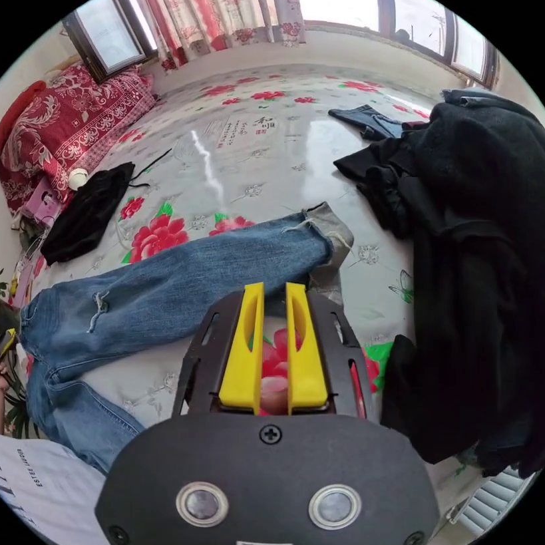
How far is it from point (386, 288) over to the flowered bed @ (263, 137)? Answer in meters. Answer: ~0.540 m
